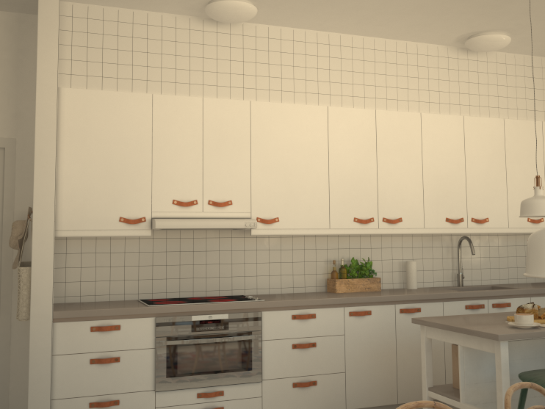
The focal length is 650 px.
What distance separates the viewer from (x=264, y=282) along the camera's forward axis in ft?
16.2

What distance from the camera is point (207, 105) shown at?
4.53 metres

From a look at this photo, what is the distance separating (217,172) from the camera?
452cm

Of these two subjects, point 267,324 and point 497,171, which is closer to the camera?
point 267,324

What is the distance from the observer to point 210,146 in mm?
4521

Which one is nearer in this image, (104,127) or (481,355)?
(481,355)

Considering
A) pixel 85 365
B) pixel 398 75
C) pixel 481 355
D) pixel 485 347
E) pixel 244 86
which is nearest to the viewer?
pixel 485 347

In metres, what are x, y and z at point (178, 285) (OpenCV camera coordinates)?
(-0.67, 0.58, 4.73)

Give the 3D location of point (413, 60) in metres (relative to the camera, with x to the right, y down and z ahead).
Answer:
(1.13, -1.15, 5.10)

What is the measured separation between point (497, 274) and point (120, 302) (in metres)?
3.20

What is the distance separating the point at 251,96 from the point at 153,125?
2.40ft

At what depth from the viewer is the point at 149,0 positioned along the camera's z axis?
425 cm

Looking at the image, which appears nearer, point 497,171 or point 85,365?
point 85,365

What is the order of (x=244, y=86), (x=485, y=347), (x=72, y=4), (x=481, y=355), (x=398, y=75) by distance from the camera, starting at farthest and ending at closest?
(x=398, y=75)
(x=244, y=86)
(x=72, y=4)
(x=481, y=355)
(x=485, y=347)

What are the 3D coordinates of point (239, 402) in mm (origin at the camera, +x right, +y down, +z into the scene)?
(-207, 1272, 4247)

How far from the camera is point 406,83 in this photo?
507cm

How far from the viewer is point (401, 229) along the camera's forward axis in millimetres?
4961

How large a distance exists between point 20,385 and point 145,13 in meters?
2.59

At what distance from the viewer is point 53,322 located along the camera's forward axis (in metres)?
3.93

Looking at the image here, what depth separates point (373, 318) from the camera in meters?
4.59

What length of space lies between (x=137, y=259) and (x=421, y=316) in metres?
2.08

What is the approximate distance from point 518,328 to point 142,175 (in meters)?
2.52

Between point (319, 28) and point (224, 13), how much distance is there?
0.86 m
